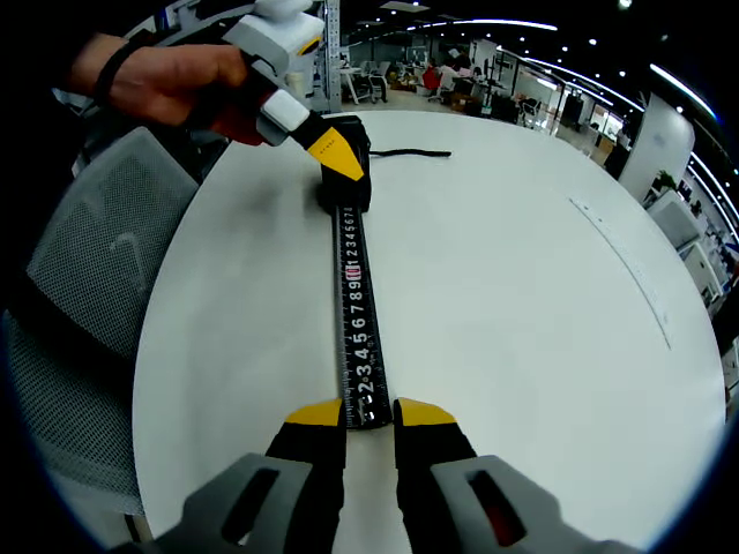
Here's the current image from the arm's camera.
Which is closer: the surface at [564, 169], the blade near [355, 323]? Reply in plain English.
The nearer one is the blade near [355, 323].
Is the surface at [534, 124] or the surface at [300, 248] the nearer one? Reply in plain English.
The surface at [300, 248] is in front.
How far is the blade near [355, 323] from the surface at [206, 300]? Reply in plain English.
~127 millimetres
